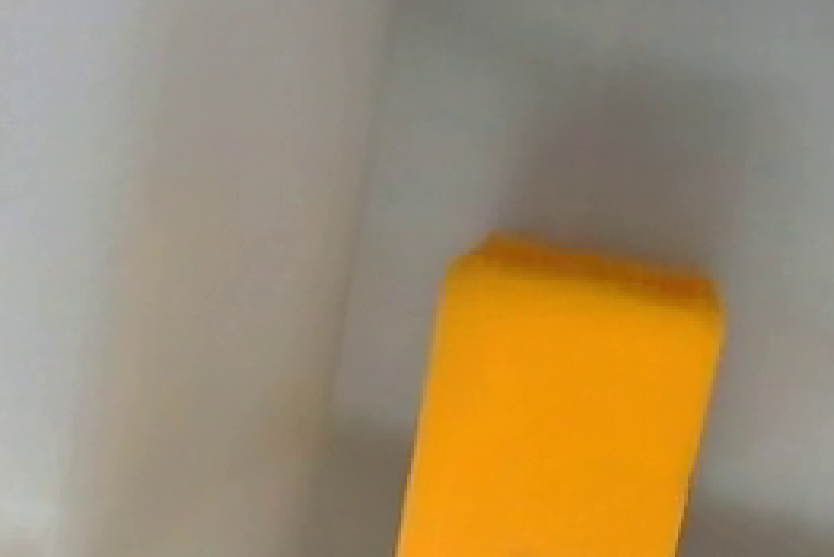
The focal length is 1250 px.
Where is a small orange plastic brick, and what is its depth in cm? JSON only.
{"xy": [571, 367], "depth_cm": 13.5}
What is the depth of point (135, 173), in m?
0.098
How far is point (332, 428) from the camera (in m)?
0.174
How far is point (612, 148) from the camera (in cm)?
16.4
